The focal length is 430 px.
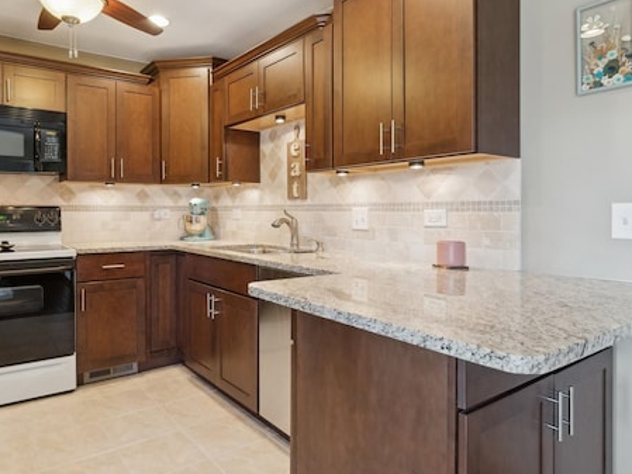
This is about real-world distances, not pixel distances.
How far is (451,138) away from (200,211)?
2361 mm

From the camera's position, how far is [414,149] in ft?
5.99

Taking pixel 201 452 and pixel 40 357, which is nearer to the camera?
pixel 201 452

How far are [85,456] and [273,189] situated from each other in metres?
1.99

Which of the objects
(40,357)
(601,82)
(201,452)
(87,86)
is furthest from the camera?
(87,86)

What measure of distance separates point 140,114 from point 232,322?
6.10ft

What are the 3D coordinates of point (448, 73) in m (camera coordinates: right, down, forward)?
(0.50, -0.63, 1.69)

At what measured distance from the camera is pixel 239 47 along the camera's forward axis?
317cm

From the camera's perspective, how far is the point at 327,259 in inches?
92.1

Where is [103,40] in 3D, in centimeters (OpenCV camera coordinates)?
(-156, -144, 291)

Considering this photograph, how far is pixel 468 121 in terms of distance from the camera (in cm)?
164

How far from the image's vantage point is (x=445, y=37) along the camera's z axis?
1.69 m

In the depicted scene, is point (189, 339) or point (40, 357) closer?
point (40, 357)

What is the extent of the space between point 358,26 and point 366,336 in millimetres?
1505

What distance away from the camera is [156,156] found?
329 cm

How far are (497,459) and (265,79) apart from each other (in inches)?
92.0

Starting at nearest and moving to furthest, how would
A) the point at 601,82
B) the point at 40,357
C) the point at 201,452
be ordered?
the point at 601,82
the point at 201,452
the point at 40,357

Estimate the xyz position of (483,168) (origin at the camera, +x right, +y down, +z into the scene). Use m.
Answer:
(0.72, -0.31, 1.97)

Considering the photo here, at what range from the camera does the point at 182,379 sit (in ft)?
9.59

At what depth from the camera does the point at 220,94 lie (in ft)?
10.1

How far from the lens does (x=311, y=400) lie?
1.43 meters

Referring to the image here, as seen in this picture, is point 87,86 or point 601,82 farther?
point 87,86

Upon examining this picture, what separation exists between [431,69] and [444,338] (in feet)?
4.03
